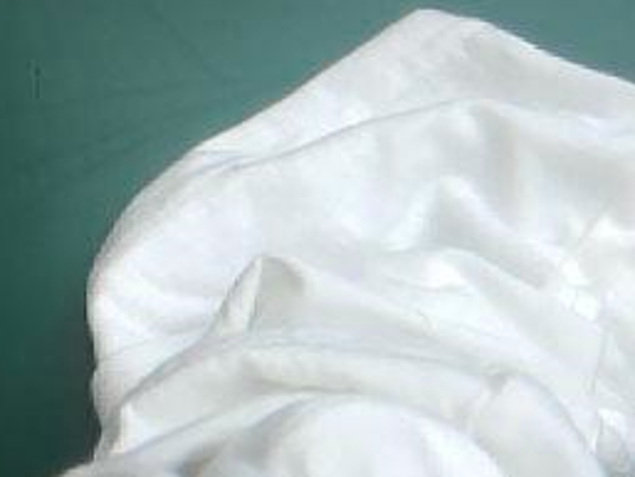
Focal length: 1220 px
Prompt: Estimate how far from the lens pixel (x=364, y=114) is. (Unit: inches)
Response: 12.5 in.

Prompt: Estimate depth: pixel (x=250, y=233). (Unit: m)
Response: Roughly 0.293 m.

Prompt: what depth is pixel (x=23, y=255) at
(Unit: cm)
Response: That's 32.1 cm.

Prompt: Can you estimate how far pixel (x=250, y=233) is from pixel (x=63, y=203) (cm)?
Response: My estimate is 6.1 cm.

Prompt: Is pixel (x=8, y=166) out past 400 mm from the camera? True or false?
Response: False.

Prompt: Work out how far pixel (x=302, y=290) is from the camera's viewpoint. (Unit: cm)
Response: About 26.7 cm from the camera.

